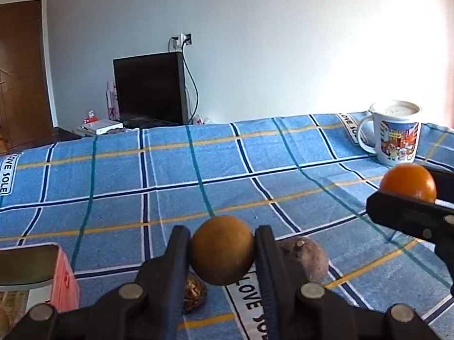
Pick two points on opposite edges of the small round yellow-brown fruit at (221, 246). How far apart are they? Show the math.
Physical span ≈ 2.7 cm
Opposite edges: (221, 215), (221, 285)
Span in the image = 285 − 215 = 70 px
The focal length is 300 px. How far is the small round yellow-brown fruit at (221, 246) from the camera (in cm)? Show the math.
Depth = focal length × physical span ÷ span in the image = 300 × 2.7 ÷ 70 = 11.6 cm
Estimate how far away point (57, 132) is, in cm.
394.0
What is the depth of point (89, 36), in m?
2.638
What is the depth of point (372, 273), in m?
0.227
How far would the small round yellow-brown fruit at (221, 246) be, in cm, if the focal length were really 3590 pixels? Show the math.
Depth = focal length × physical span ÷ span in the image = 3590 × 2.7 ÷ 70 = 138.5 cm
